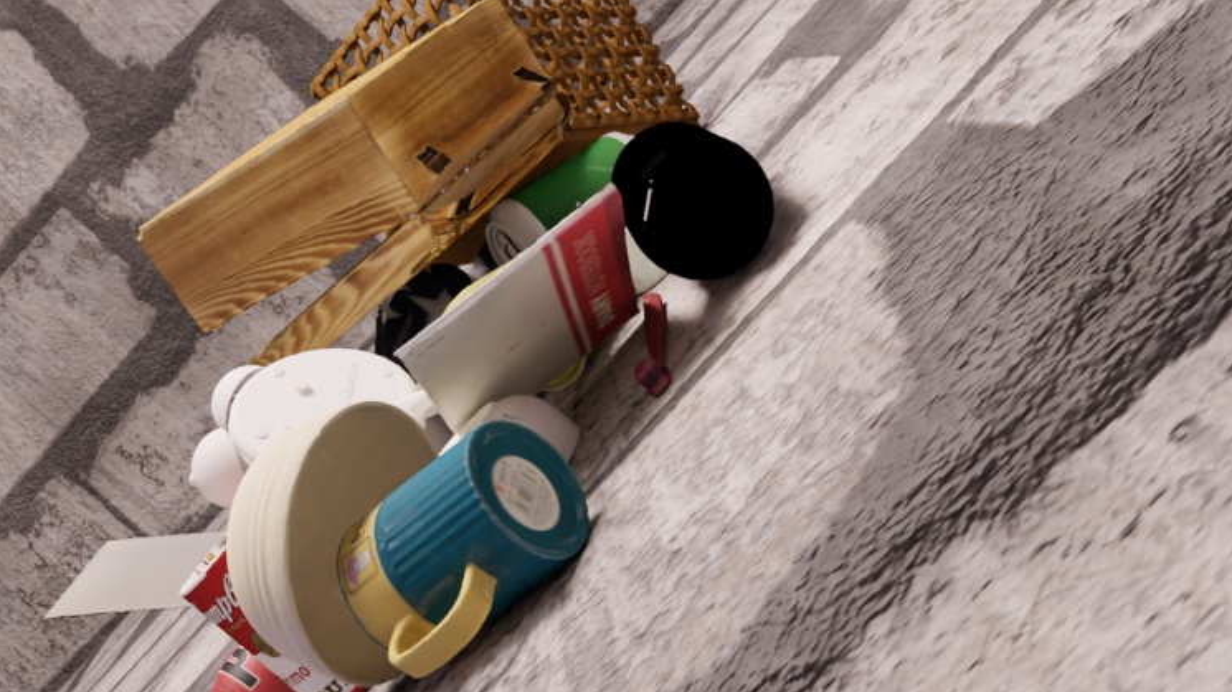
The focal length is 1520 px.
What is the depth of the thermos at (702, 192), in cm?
93.0
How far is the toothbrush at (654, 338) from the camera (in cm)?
91.5
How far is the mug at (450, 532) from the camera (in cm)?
74.4
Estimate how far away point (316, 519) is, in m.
0.787
